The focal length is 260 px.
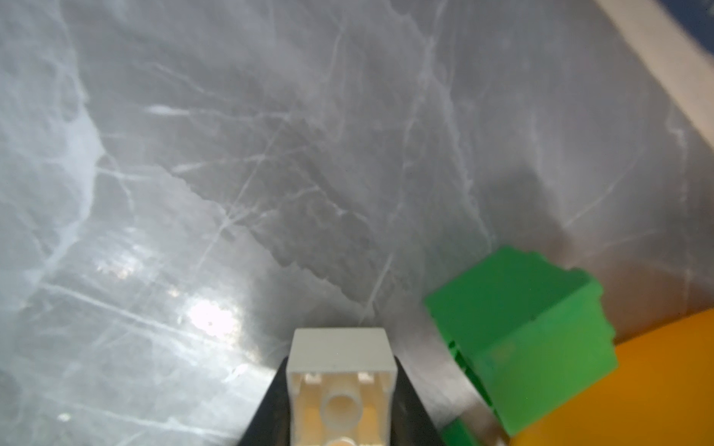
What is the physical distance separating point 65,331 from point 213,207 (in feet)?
0.205

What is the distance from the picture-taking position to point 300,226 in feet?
0.279

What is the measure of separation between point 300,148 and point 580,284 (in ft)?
0.288

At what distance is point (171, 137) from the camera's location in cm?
7.3

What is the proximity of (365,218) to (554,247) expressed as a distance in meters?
0.078

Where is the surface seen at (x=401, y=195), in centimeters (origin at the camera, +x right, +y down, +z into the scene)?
(1.5, -0.9, 8.9)

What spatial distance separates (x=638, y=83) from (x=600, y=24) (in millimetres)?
26

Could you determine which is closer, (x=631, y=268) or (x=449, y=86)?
(x=449, y=86)

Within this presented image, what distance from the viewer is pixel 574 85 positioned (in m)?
0.092

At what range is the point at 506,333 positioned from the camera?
0.071m

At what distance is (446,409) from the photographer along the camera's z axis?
0.368 ft

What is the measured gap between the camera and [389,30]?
0.078 m

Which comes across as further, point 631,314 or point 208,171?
point 631,314

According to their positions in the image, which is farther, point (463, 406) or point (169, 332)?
point (463, 406)

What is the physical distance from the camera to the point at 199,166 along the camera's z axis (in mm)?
76

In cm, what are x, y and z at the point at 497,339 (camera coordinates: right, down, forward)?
(3.8, 3.0, 7.1)

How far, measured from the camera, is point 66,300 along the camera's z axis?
76 mm

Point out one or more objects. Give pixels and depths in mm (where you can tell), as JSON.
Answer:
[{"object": "cream brick", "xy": [340, 352]}, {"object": "green brick", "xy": [526, 332], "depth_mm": 71}]
